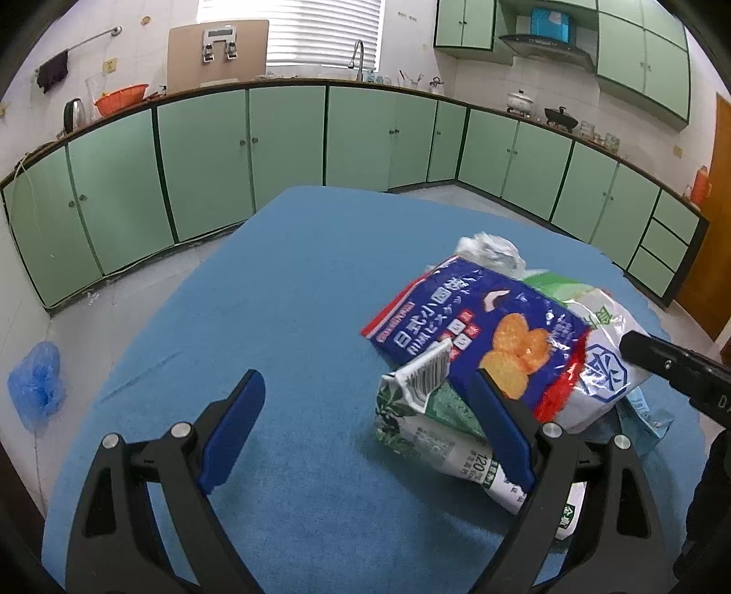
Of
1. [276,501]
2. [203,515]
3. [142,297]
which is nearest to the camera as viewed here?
[203,515]

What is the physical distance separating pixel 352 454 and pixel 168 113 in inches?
53.49

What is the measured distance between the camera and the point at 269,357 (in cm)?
17.7

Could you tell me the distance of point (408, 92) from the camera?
1.443 m

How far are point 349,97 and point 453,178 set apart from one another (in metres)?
1.351

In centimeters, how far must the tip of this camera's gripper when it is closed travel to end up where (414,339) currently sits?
5.5

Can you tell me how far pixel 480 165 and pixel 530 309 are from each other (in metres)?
2.374

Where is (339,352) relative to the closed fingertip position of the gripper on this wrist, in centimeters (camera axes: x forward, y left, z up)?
(5.5, 1.9, 0.0)

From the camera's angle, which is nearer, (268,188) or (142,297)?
(142,297)

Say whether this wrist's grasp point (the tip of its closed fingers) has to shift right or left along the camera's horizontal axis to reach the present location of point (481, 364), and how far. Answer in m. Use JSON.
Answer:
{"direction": "right", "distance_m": 0.062}

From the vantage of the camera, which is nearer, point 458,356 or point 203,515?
point 203,515

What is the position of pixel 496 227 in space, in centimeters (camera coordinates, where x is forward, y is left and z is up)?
(37.4, -18.9, 10.8)

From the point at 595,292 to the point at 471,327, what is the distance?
10.5cm

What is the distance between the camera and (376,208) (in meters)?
0.379

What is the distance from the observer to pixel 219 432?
0.225 ft

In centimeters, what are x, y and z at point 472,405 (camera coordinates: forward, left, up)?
(10.2, -4.2, -4.2)

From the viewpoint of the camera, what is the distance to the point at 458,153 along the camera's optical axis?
213.0cm

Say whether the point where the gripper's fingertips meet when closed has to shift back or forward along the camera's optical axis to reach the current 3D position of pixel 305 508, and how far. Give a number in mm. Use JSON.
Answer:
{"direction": "back", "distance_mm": 24}

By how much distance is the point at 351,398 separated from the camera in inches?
6.26

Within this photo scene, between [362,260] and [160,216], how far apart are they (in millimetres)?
1259

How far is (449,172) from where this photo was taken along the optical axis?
220.8 centimetres

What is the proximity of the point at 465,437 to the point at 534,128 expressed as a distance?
2.295 metres

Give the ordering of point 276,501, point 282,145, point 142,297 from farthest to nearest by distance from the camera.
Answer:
point 282,145 → point 142,297 → point 276,501

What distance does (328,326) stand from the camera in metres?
0.203

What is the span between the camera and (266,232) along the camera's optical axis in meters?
0.311

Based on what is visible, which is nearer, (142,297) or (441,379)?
(441,379)

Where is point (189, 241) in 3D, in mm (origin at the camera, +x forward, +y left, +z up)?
(1186, 899, 294)
